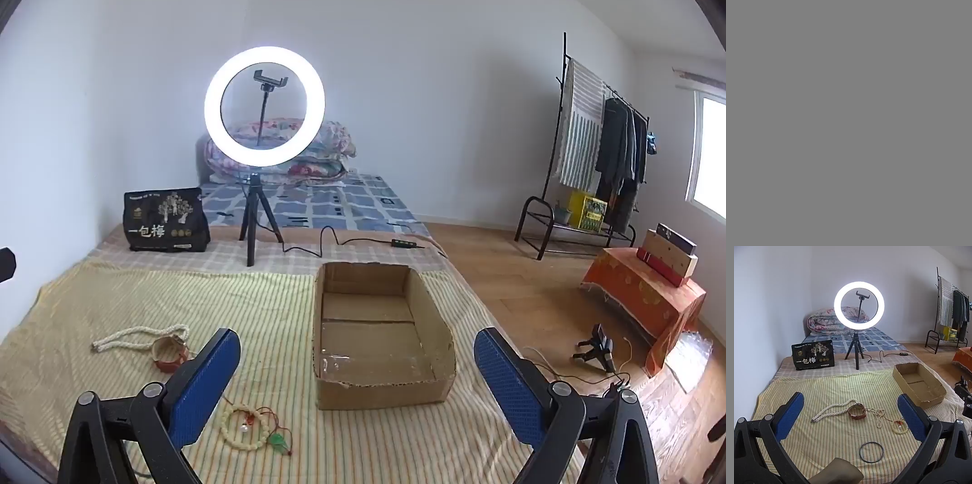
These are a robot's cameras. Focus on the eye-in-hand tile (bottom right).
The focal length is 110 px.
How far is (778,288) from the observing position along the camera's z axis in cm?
48.7

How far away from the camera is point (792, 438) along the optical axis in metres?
0.257

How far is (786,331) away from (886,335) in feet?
3.618

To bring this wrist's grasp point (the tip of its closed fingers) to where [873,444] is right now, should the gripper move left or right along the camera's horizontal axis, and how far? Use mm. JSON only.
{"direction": "right", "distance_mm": 63}

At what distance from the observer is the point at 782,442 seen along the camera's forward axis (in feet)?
0.766

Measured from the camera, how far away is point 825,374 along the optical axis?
568 mm

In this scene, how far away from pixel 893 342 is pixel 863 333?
40.1 cm

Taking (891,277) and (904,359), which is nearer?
(904,359)

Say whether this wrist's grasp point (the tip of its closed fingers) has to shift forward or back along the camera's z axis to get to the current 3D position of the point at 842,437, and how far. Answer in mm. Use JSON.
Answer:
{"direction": "forward", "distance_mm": 154}

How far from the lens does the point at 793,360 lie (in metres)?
0.563

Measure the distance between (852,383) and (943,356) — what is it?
6.521ft

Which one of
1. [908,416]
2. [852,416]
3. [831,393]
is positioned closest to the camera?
[908,416]

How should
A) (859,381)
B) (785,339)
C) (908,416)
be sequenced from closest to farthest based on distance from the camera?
(908,416) → (859,381) → (785,339)

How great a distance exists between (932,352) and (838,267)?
7.071ft

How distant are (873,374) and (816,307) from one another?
1515 millimetres

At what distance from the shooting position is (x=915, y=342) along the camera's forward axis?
6.764 feet

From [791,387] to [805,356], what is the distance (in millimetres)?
191

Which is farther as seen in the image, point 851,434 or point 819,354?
point 819,354

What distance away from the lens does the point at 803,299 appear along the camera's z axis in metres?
1.091

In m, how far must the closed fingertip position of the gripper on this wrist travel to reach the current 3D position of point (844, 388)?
0.357

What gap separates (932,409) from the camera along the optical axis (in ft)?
1.134

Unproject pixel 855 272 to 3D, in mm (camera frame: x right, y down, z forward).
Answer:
(42, -1453, 1328)

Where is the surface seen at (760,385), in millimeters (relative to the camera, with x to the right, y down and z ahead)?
(-433, 98, 391)

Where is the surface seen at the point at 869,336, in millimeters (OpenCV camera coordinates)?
(185, -309, 1220)

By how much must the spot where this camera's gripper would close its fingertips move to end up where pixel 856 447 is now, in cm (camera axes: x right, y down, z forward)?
(1.6, 20.4, 12.6)

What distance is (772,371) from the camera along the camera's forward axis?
1.714 feet
